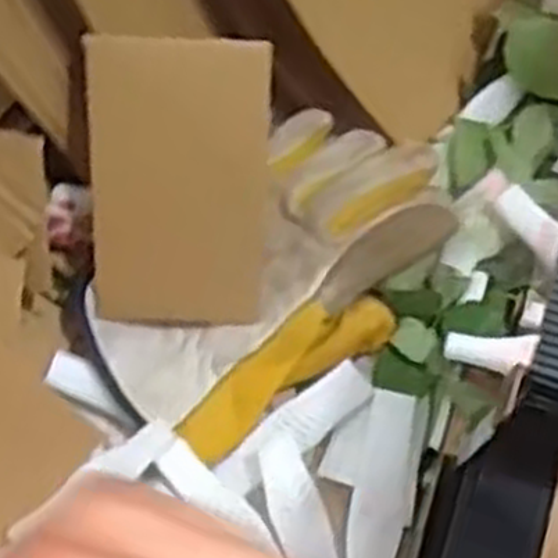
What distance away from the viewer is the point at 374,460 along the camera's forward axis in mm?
538

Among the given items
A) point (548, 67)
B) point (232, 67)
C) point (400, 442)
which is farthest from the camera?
point (548, 67)

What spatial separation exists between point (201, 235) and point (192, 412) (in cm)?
8.9

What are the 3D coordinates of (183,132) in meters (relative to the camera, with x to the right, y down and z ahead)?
(-0.043, -0.067, 0.506)

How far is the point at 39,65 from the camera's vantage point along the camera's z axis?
1.625ft

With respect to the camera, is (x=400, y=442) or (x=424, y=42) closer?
(x=400, y=442)

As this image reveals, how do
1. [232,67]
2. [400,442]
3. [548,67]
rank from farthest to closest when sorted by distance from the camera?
[548,67]
[400,442]
[232,67]

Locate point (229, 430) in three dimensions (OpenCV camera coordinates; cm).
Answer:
(-2.5, 7.6, 55.2)

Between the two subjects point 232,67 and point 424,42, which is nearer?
point 232,67

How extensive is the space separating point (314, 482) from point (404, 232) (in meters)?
0.131

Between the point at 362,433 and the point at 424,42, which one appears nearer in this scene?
the point at 362,433

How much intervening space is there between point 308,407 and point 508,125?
0.622 ft

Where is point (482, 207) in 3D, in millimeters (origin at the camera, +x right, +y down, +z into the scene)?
(105, -37, 576)

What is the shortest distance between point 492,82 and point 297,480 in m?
0.250

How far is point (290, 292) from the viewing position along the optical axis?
0.551 m

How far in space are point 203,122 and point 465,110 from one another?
178 mm

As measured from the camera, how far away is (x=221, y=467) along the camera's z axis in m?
0.549

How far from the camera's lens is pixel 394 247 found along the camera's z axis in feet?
1.812

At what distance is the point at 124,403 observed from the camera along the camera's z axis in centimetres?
55.4

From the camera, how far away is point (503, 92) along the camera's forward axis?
61.9 cm

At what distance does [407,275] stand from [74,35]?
208mm

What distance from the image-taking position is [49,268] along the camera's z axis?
1.780 ft

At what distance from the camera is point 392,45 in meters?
0.583
